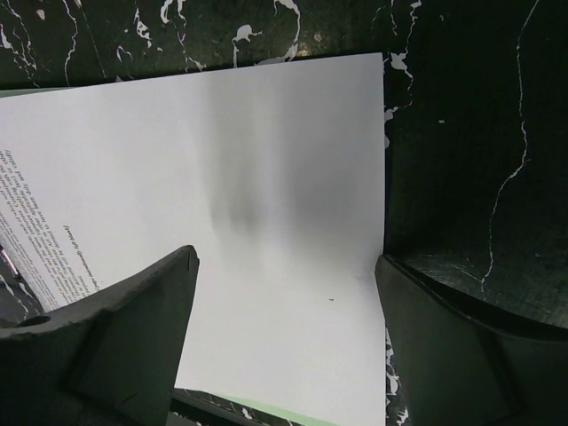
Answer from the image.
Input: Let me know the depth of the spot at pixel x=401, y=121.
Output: Roughly 11.9 centimetres.
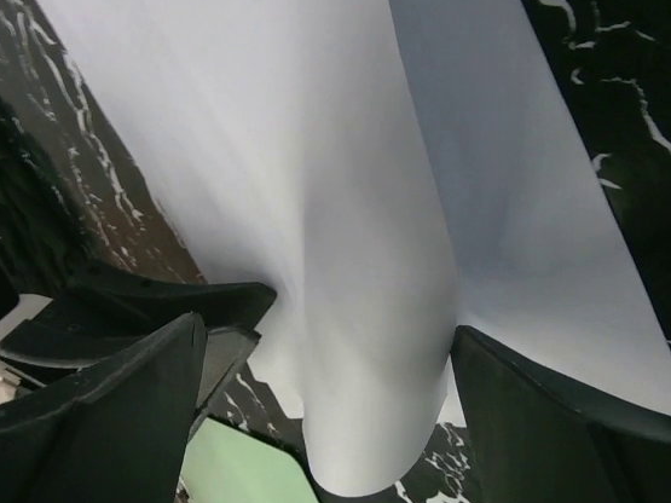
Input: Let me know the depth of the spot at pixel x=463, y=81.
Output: Roughly 13.2 centimetres.
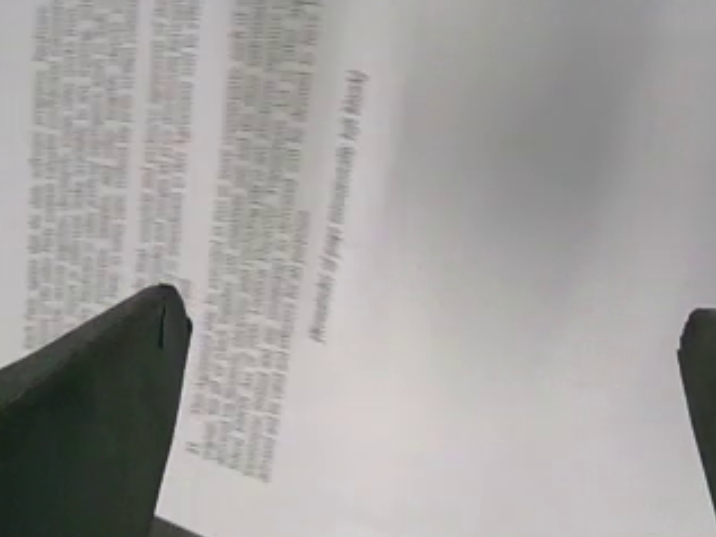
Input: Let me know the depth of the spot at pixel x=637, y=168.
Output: Roughly 21.9 centimetres.
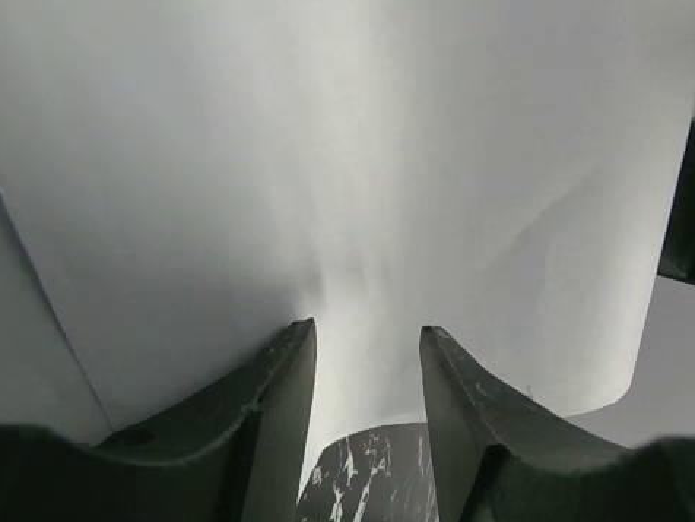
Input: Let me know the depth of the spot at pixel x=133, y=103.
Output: Roughly 8.0 centimetres.
